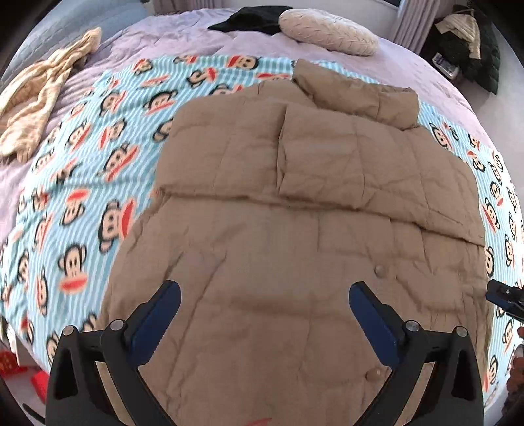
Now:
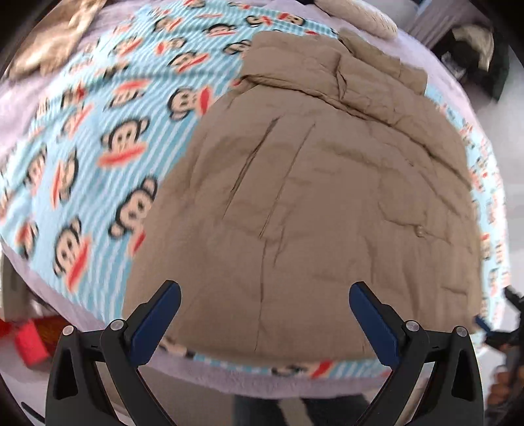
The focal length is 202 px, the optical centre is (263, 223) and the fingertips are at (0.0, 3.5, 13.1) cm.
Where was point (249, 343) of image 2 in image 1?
out of view
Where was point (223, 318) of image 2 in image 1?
out of view
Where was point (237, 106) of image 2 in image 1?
[142, 242]
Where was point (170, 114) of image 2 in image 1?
[99, 243]
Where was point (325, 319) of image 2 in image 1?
out of view
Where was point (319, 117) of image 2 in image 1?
[235, 240]
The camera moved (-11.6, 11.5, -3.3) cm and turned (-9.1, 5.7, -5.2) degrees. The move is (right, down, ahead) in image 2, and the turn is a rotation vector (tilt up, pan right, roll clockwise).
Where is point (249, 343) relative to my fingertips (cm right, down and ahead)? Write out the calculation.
Match in image 1: out of view, so can't triangulate
Depth ~ 13.7 cm
Right of the camera ~ -1.1 cm
Down from the camera ~ 9.3 cm
Offset = (right, down, depth) - fingertips = (-1.1, 9.3, 13.7) - (0.0, 3.5, 13.1) = (-1.1, 5.8, 0.6) cm
Between the fingers? no
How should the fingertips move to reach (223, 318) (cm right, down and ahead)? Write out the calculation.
Match in image 1: out of view, so can't triangulate
Depth ~ 13.7 cm
Right of the camera ~ -3.0 cm
Down from the camera ~ 7.1 cm
Offset = (right, down, depth) - fingertips = (-3.0, 7.1, 13.7) - (0.0, 3.5, 13.1) = (-3.0, 3.6, 0.6) cm
Between the fingers? no
